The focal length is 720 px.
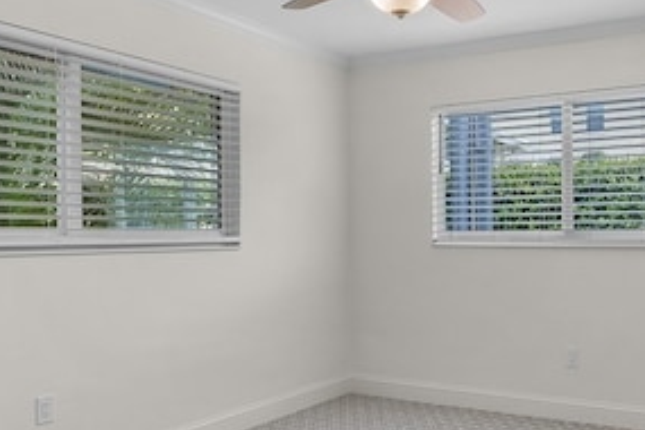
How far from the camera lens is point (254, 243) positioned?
4.34 m

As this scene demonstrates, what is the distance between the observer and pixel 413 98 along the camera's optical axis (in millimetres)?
4752

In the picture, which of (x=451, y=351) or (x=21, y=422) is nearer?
(x=21, y=422)

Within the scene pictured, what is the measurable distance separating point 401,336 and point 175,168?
1830 mm

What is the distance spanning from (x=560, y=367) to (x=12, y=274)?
2.87 metres

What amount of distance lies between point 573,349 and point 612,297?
0.39 meters

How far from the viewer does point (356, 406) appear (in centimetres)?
463

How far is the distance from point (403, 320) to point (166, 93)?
6.70 feet

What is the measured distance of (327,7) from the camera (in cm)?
390

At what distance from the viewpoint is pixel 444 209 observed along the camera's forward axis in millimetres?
4682

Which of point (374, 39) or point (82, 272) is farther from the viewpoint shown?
point (374, 39)

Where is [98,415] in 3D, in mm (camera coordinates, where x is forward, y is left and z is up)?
(3530, 1000, -930)

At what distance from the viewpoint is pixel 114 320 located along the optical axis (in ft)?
11.9

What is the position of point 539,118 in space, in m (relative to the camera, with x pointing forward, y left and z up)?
(4.30, -1.35, 0.60)

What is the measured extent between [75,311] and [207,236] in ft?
2.84

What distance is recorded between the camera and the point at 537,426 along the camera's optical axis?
397 centimetres

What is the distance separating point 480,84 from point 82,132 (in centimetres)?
229

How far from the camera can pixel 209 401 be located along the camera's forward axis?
13.3 ft

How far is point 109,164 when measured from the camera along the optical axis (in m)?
3.69

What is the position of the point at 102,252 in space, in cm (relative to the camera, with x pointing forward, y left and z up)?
(359, 99, -18)

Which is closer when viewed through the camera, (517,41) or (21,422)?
(21,422)
